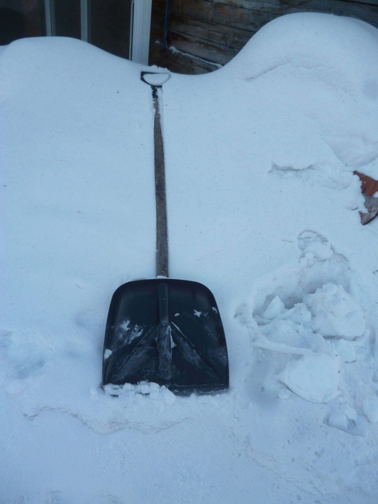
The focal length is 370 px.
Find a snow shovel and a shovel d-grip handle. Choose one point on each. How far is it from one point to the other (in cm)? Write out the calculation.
Snow shovel: at (165, 313), depth: about 138.1 cm
Shovel d-grip handle: at (159, 183), depth: about 174.6 cm
Gap across the image: about 56.3 cm
Depth gap = 174.6 - 138.1 = 36.5 cm
Straight-line distance = sqrt(gap across the image^2 + depth gap^2) = sqrt(56.3^2 + 36.5^2) = 67.1 cm
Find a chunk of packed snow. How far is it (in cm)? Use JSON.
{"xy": [313, 377], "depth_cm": 129.8}
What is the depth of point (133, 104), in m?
2.013
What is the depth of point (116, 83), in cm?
207.8
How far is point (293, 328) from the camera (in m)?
1.441
